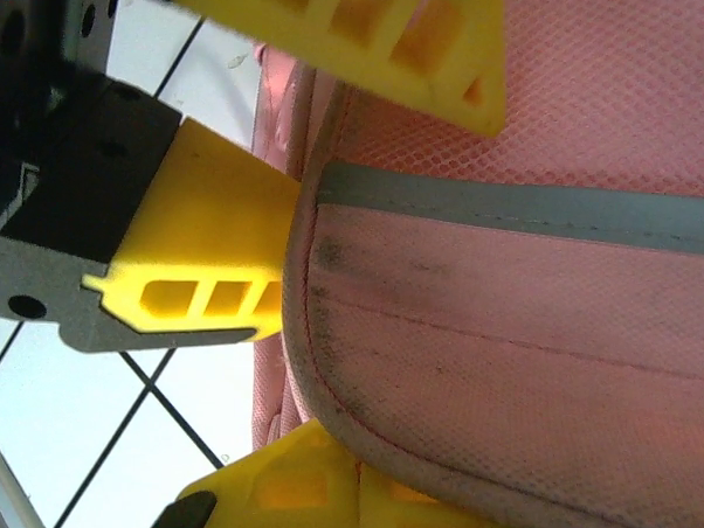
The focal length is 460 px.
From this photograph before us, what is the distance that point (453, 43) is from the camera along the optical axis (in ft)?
0.23

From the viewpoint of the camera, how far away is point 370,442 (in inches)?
2.62

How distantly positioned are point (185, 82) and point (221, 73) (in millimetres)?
23

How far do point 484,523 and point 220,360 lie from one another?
0.546 ft

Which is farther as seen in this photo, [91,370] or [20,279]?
[91,370]

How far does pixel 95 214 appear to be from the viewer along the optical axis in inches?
3.05

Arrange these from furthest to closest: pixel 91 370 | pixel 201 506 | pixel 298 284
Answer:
1. pixel 91 370
2. pixel 298 284
3. pixel 201 506

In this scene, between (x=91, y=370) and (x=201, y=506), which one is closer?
(x=201, y=506)

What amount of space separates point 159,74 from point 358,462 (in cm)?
24.7

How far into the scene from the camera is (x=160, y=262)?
0.254 feet

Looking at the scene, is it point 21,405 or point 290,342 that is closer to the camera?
point 290,342

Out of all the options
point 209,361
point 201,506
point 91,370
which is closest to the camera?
point 201,506

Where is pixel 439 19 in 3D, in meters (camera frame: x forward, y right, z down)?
(0.070, 0.013, -0.037)

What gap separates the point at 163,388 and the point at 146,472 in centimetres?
3.9

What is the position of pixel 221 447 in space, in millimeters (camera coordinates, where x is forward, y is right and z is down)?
(198, -57, 80)

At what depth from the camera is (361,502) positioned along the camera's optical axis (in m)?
0.06

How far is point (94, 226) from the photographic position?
76mm

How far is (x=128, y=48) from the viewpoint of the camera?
0.26 meters

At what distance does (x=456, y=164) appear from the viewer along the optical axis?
8.5 centimetres

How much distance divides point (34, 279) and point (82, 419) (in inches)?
7.72

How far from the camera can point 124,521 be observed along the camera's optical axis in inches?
8.33

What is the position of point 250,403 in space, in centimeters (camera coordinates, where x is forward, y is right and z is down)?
(19.5, -4.3, 6.0)
